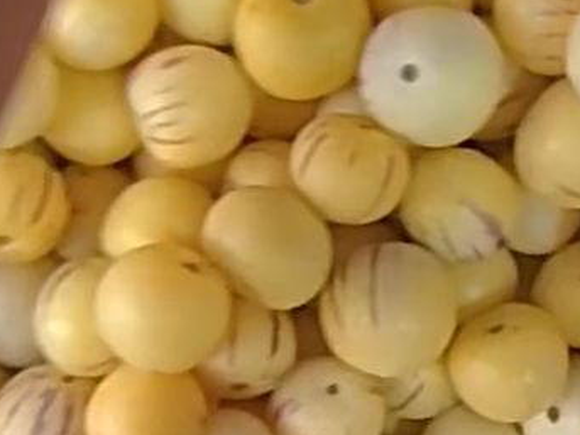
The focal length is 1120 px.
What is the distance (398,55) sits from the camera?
0.41 m

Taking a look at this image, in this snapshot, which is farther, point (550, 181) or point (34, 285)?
point (34, 285)

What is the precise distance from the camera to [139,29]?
0.46m

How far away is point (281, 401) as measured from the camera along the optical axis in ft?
1.50

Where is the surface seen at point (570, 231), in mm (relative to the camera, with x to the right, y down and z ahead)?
(120, 6, 467)

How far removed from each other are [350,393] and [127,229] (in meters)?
0.11

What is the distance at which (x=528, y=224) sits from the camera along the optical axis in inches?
17.97

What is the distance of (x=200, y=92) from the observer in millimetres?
444

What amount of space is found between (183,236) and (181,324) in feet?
0.14

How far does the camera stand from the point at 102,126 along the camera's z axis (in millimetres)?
469

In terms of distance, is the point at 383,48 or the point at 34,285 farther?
the point at 34,285

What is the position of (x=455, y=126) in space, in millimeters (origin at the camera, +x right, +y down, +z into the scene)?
(63, -35, 423)

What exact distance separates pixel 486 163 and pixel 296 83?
0.269ft

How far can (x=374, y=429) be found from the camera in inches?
18.36

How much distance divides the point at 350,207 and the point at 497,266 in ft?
0.30

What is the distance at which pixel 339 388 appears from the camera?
1.486 feet

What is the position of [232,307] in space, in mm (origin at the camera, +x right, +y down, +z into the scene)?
(-22, 34, 433)

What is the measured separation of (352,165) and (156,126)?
8.0 cm

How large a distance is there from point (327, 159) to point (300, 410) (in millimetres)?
104

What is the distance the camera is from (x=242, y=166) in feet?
1.55
